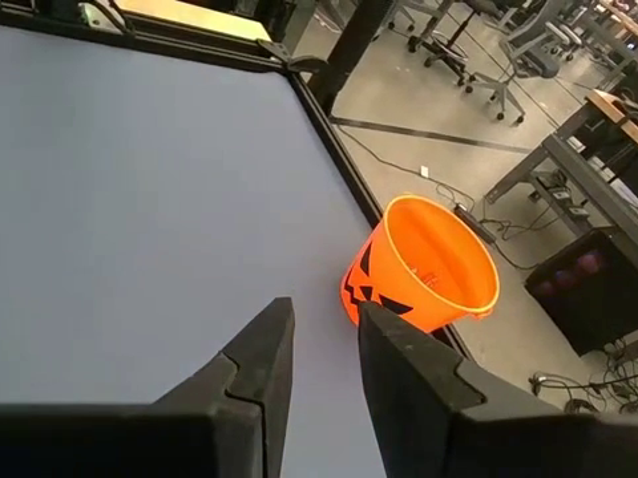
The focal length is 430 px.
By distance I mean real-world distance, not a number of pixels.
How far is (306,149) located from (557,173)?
2.699 m

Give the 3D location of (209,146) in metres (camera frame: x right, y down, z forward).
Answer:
(-0.145, -0.122, 0.556)

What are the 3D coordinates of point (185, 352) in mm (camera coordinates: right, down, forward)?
(-120, 102, 375)

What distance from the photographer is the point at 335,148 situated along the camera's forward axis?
2.237ft

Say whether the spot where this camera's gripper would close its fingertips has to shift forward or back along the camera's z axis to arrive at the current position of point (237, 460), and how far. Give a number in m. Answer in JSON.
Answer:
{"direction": "back", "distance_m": 0.070}

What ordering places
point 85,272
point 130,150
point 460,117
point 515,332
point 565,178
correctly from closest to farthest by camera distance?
point 85,272
point 130,150
point 515,332
point 565,178
point 460,117

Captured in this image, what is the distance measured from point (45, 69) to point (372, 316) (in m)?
0.568

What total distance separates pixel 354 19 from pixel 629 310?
75.85 inches

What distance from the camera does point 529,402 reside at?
6.1 cm

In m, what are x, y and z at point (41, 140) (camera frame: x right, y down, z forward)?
(-0.293, -0.105, 0.431)

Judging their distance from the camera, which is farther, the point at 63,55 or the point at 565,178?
the point at 565,178

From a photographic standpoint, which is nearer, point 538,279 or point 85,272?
point 85,272

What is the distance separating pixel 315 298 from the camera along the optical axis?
0.492 metres

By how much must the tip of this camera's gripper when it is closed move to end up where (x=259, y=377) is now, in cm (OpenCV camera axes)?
(-1.2, 0.2, -4.6)

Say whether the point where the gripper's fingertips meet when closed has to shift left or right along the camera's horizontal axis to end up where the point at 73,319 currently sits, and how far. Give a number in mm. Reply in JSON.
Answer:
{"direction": "left", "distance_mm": 208}

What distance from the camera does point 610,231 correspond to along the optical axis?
2279 millimetres

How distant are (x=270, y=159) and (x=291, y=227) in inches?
4.69

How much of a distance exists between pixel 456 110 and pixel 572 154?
1.284 meters

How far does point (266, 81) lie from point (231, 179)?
268 mm

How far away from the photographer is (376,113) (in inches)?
115.56

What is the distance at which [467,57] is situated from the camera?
4.538 metres

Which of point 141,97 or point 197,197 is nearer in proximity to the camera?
point 197,197

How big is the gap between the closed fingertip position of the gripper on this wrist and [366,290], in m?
0.362

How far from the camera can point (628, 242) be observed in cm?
224.8

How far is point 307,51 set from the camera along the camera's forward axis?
9.415 ft

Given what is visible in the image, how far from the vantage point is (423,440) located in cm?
6.8

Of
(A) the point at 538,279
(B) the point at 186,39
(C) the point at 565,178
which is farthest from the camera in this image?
(C) the point at 565,178
